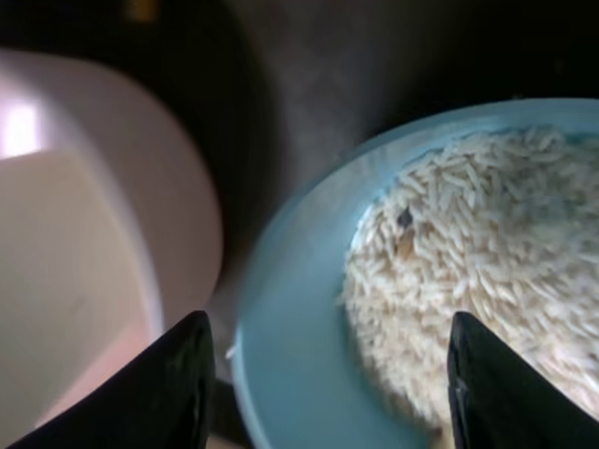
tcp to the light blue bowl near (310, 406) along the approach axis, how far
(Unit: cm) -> The light blue bowl: 1.4 cm.
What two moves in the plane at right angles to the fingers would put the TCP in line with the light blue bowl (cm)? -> Go 0.3 cm to the left and 3.1 cm down.
